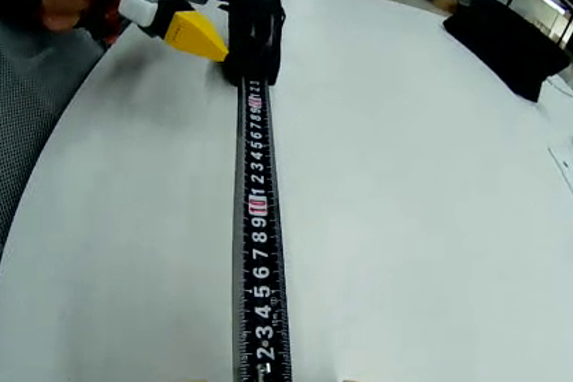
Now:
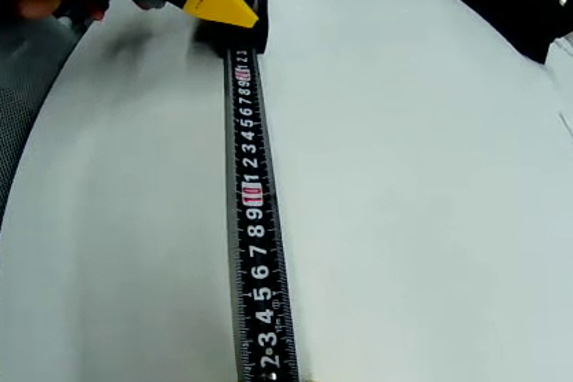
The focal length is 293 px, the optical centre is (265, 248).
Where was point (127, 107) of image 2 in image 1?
[145, 122]
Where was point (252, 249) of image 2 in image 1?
[255, 252]
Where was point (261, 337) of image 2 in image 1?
[259, 330]
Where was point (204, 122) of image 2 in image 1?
[216, 143]
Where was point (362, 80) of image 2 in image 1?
[363, 114]
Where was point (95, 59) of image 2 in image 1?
[117, 74]
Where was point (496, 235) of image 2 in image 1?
[484, 258]
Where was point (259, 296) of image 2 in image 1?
[258, 293]
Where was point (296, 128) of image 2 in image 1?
[300, 154]
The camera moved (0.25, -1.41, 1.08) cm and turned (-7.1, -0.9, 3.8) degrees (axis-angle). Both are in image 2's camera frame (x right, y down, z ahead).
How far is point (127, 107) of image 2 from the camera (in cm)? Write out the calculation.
Same point in image 1: (145, 122)
Lens distortion: too large to triangulate
Depth by eye ~ 18.2 cm
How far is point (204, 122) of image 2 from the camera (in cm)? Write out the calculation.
Same point in image 1: (216, 143)
Lens distortion: too large to triangulate
Depth by eye ~ 17.2 cm
